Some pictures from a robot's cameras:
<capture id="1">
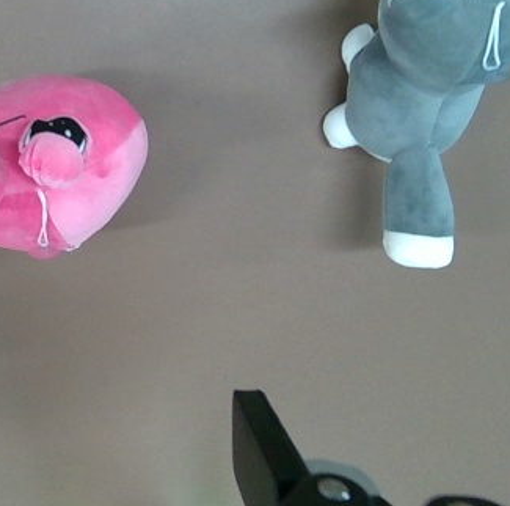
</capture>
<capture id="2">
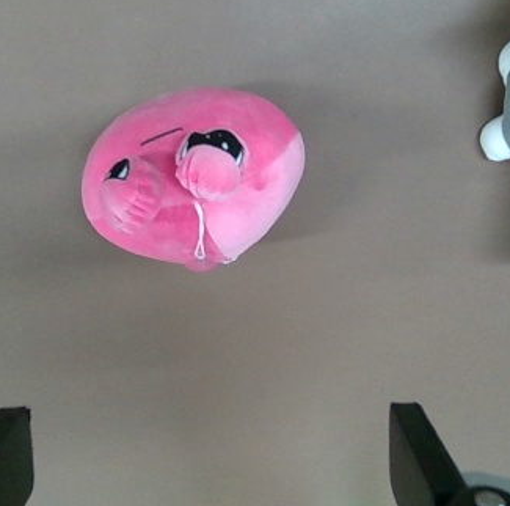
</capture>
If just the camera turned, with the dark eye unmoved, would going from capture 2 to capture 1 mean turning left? no
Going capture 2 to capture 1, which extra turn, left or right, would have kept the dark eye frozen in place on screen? left
